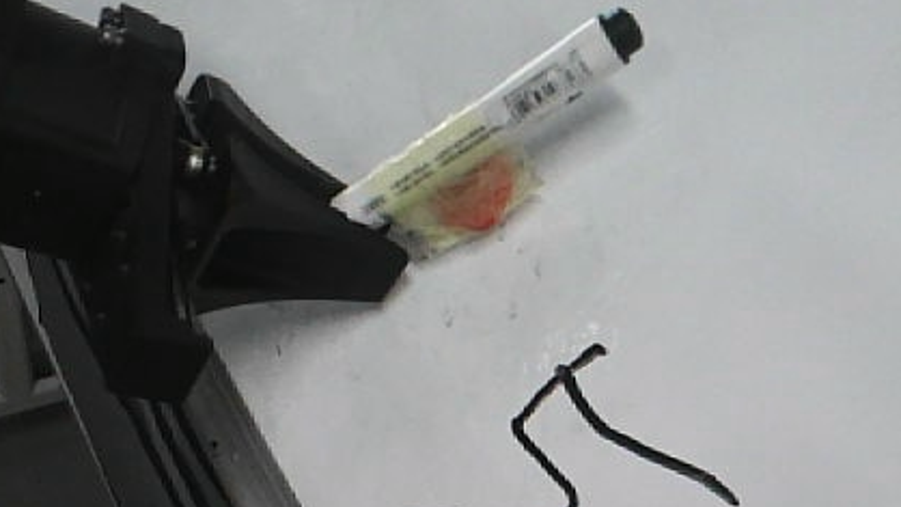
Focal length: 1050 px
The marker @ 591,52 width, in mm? around 15 millimeters
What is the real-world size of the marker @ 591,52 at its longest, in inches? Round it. around 4 inches
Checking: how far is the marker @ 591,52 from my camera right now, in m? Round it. around 0.31 meters
